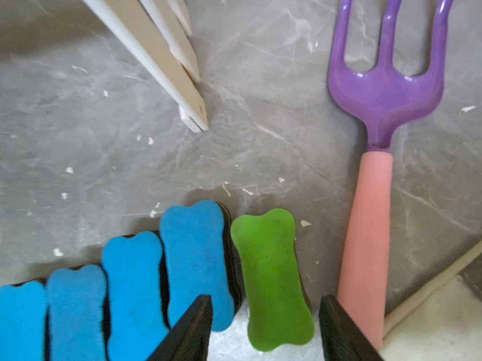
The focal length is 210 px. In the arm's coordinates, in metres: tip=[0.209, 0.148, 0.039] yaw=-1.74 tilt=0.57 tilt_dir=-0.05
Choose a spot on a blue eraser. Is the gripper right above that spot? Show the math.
Blue eraser: pixel (76, 288)
Spot straight below the gripper: (266, 289)
Gap right in the image ≈ -0.116 m
Gap up in the image ≈ -0.005 m
Image right, in the arm's axes = (cos(yaw), sin(yaw)) = (cos(-1.74), sin(-1.74)) = (-0.168, -0.986)
Image up, in the arm's axes = (-sin(yaw), cos(yaw)) = (0.986, -0.168)
Move = gap right × image right + gap up × image up = -0.116 × (-0.168, -0.986) + (-0.005) × (0.986, -0.168) = (0.015, 0.115) m
Target = tip + move = (0.209, 0.148) + (0.015, 0.115) = (0.224, 0.263) m
Length of the move = √(0.015² + 0.115²) = 0.116 m
Lined up (within 0.02 m)? 0.116 ≥ 0.02, so no
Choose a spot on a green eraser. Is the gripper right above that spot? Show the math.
Green eraser: pixel (262, 235)
Spot straight below the gripper: (266, 289)
Gap right in the image ≈ -0.002 m
Gap up in the image ≈ 0.027 m
Image right, in the arm's axes = (cos(yaw), sin(yaw)) = (cos(-1.74), sin(-1.74)) = (-0.168, -0.986)
Image up, in the arm's axes = (-sin(yaw), cos(yaw)) = (0.986, -0.168)
Move = gap right × image right + gap up × image up = -0.002 × (-0.168, -0.986) + 0.027 × (0.986, -0.168) = (0.027, -0.003) m
Target = tip + move = (0.209, 0.148) + (0.027, -0.003) = (0.236, 0.145) m
Length of the move = √(0.027² + (-0.003)²) = 0.027 m
Lined up (within 0.02 m)? 0.027 ≥ 0.02, so no
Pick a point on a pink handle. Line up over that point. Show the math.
Pink handle: pixel (364, 269)
Spot straight below the gripper: (266, 289)
Gap right in the image ≈ 0.055 m
Gap up in the image ≈ 0.011 m
Image right, in the arm's axes = (cos(yaw), sin(yaw)) = (cos(-1.74), sin(-1.74)) = (-0.168, -0.986)
Image up, in the arm's axes = (-sin(yaw), cos(yaw)) = (0.986, -0.168)
Move = gap right × image right + gap up × image up = 0.055 × (-0.168, -0.986) + 0.011 × (0.986, -0.168) = (0.002, -0.056) m
Target = tip + move = (0.209, 0.148) + (0.002, -0.056) = (0.211, 0.092) m
Length of the move = √(0.002² + (-0.056)²) = 0.056 m
Lined up to begin with (within 0.02 m)? 0.056 ≥ 0.02, so no
